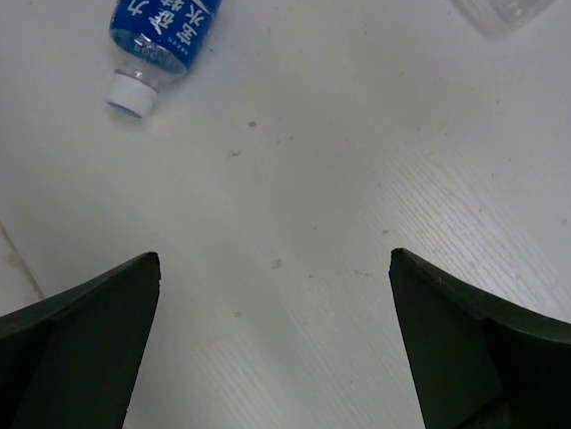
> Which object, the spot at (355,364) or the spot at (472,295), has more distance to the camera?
spot at (355,364)
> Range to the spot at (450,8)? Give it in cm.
30.3
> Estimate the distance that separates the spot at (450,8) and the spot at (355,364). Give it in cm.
28.0
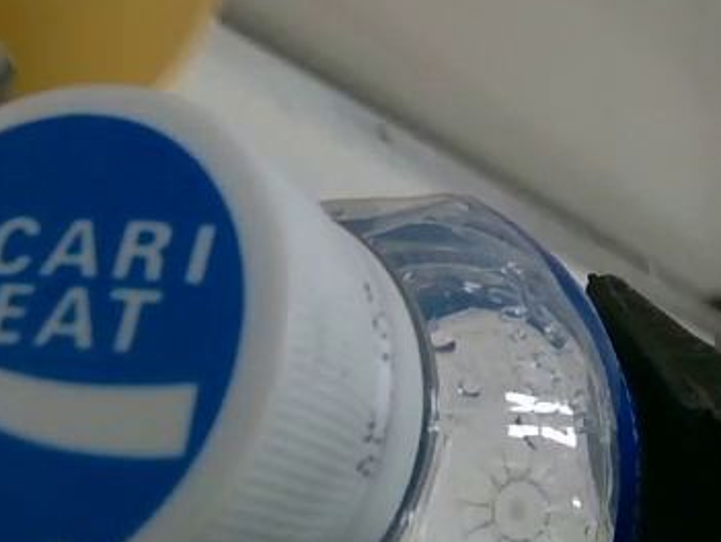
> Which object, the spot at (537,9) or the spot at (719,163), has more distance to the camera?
spot at (719,163)
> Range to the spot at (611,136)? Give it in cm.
68.1
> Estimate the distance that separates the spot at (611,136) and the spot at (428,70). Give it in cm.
18.0
